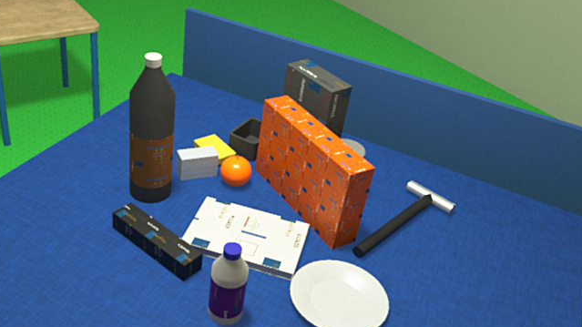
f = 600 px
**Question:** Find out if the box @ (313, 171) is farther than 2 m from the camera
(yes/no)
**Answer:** No.

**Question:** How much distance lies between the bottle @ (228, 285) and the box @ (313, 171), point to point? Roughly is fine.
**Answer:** About 0.3 m.

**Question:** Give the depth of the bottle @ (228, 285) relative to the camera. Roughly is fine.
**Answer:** About 1.0 m.

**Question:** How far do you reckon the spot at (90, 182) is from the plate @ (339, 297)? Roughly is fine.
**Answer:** About 0.6 m.

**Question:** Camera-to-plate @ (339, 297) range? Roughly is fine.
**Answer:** About 1.1 m.

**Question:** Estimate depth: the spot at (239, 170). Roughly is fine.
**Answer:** About 1.3 m.

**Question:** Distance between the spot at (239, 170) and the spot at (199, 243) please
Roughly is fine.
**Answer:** About 0.2 m.

